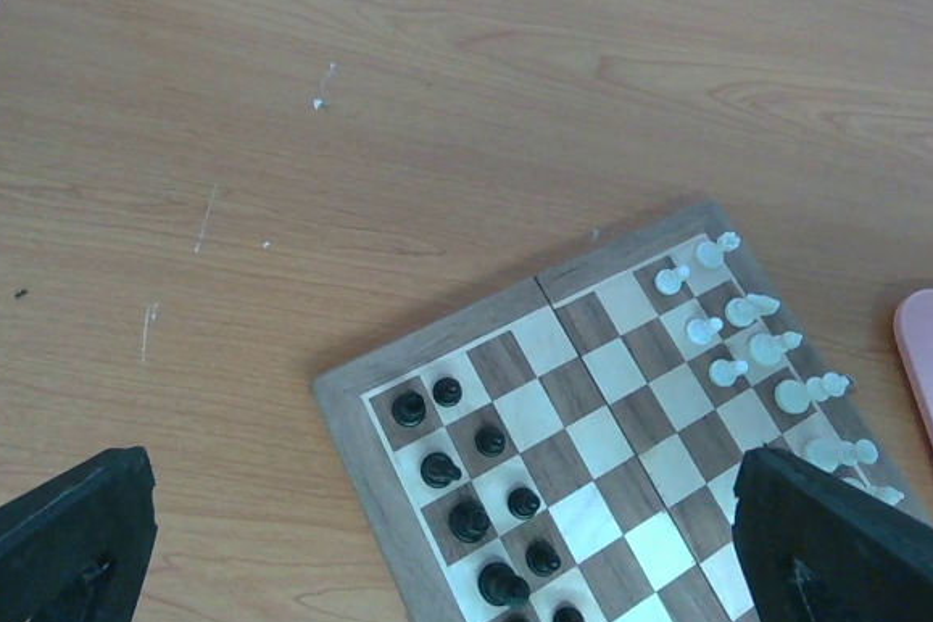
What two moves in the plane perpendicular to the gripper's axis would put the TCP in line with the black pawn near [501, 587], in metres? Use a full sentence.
In gripper coordinates, pointing the fingers straight at the black pawn near [501, 587] calls for a shift of 0.028 metres right and 0.193 metres down.
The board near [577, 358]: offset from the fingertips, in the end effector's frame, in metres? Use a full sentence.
In the end effector's own frame, reaching the board near [577, 358] takes a move of 0.076 metres right, 0.130 metres down and 0.231 metres forward.
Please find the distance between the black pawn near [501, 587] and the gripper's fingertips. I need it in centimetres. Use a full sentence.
The black pawn near [501, 587] sits 23.5 centimetres from the gripper's fingertips.
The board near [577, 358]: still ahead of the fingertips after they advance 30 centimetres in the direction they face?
No
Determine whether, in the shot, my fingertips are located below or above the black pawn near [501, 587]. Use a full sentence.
The fingertips appear above the black pawn near [501, 587] in the shot.
